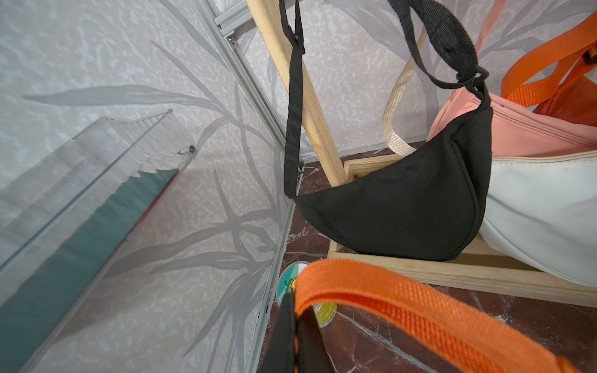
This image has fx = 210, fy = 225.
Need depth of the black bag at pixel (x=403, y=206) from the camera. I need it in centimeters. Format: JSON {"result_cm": 32.1}
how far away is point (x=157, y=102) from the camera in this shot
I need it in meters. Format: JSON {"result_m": 0.342}
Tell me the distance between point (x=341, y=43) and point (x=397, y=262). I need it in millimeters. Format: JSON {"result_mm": 412}
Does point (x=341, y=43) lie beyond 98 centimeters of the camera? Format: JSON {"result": false}
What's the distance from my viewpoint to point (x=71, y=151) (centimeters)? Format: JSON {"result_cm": 24.4}
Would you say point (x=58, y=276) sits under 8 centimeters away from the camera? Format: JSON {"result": false}
